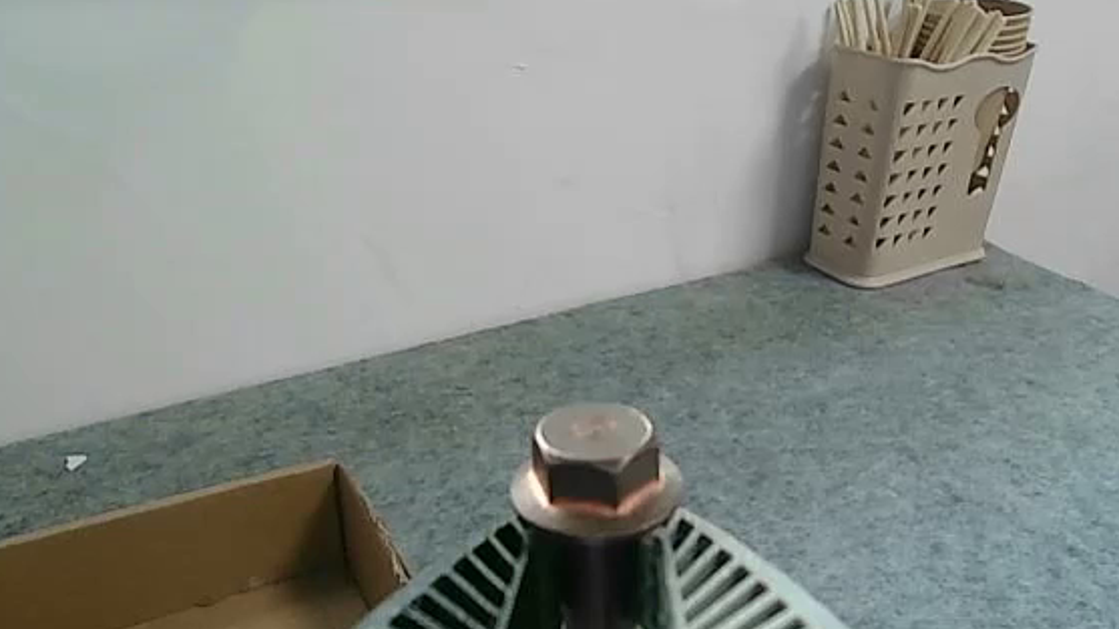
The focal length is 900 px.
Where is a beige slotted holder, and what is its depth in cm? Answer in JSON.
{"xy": [919, 131], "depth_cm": 64.5}
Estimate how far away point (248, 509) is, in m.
0.34
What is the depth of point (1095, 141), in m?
0.92
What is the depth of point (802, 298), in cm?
65.1
